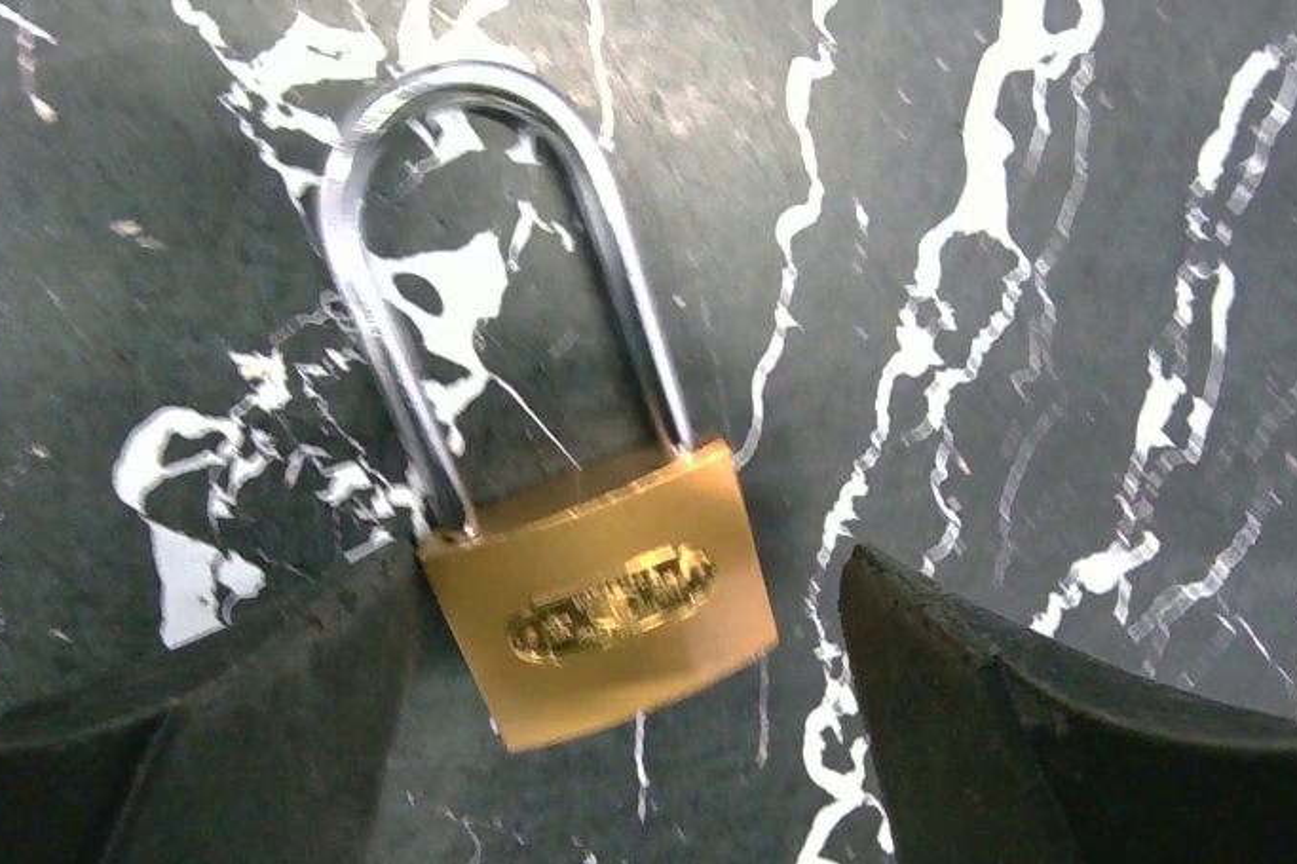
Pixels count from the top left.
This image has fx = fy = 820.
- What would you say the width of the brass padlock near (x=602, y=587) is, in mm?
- Close to 49 millimetres.
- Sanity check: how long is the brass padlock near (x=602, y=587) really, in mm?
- Somewhere around 114 millimetres.
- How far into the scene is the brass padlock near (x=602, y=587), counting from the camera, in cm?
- Estimated at 14.1 centimetres.
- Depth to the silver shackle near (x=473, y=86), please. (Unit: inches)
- It's about 4.9 inches away.
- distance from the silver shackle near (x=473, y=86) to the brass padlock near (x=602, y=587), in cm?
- It's about 8.3 centimetres.
